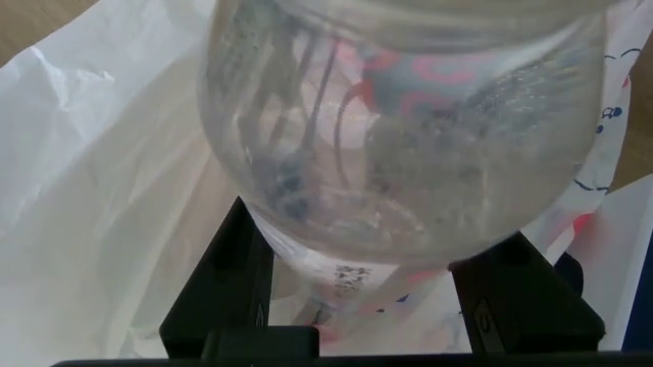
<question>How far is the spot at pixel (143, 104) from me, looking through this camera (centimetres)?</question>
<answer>Maybe 24.7 cm.</answer>
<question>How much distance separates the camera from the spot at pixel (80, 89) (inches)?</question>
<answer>It's 10.2 in away.</answer>
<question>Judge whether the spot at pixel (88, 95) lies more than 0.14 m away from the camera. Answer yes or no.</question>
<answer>yes</answer>
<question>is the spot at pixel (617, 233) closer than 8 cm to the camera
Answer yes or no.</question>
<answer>no</answer>
